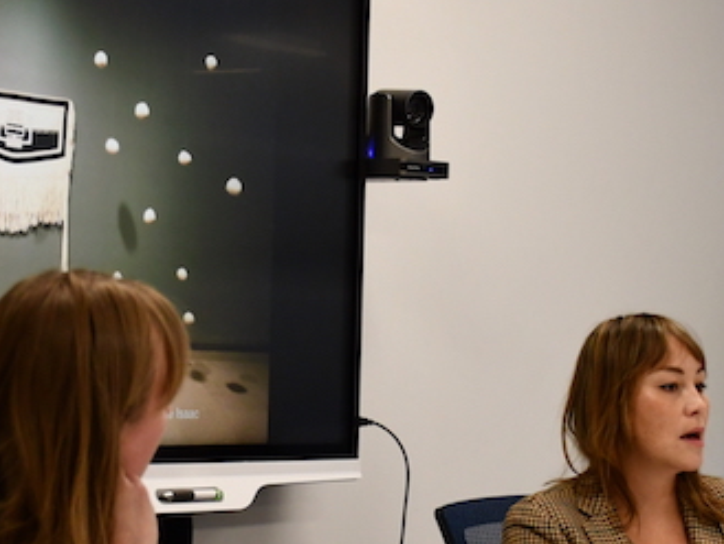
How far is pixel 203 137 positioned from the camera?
346cm

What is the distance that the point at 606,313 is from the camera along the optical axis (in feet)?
16.0

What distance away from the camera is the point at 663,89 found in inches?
203

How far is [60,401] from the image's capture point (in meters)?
1.59

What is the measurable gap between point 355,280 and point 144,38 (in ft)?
2.49

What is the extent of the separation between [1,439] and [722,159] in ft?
13.6

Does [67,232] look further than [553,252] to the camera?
No

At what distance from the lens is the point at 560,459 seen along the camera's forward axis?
475 centimetres

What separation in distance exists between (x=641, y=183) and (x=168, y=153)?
6.83 feet

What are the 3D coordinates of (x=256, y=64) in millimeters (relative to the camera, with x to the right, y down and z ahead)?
(-229, -449, 3546)

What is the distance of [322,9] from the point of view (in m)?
3.69

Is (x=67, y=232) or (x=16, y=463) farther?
(x=67, y=232)

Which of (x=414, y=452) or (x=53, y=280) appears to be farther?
(x=414, y=452)

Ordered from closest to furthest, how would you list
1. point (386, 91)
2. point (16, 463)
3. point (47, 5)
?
1. point (16, 463)
2. point (47, 5)
3. point (386, 91)

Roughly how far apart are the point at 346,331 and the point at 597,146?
1468mm

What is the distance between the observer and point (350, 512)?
13.4 ft

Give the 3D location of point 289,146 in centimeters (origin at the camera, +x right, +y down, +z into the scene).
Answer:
(-16, -28, 362)

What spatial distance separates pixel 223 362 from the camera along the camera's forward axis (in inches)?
136

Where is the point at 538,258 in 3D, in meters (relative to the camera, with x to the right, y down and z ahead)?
(0.50, -0.04, 4.65)

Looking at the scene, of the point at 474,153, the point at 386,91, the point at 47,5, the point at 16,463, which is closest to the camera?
the point at 16,463

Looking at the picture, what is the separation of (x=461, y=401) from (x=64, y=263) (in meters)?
1.50

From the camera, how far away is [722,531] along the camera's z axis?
2918mm

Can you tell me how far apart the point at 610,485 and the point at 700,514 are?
178mm
